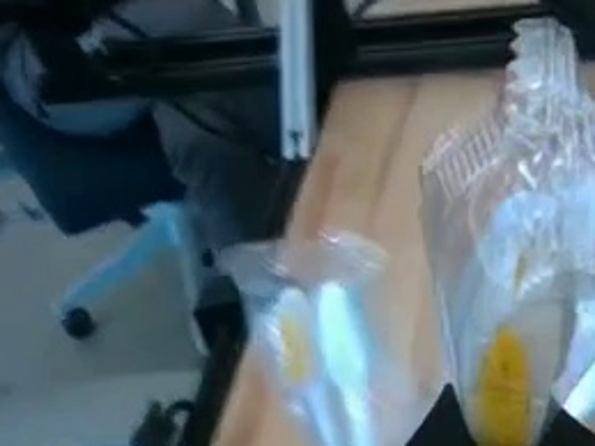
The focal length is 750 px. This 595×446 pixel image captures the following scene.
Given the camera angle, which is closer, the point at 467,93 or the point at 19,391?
the point at 467,93

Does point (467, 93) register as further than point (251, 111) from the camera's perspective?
No

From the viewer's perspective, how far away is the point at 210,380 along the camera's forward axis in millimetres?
429

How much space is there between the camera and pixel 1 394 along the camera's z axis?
73.1 centimetres

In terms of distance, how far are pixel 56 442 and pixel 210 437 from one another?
31.2cm

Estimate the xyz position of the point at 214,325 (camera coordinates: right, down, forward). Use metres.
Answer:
(-0.049, 0.063, 0.469)

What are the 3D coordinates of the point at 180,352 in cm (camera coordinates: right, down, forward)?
(-23.7, 27.3, 160.3)

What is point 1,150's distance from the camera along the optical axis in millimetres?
1472

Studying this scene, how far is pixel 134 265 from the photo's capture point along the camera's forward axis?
5.862 feet

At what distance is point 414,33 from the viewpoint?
2.142ft

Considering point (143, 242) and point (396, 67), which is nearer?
point (396, 67)

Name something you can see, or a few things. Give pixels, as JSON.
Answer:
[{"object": "wrapped orange-handled toothbrush", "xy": [520, 263]}]

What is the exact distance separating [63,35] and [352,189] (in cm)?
31.7

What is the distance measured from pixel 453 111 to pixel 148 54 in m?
0.299

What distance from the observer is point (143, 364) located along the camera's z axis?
160.1cm

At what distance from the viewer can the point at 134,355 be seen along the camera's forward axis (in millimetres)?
1632

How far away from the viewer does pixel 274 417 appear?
0.398 metres

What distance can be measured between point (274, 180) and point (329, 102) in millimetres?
103
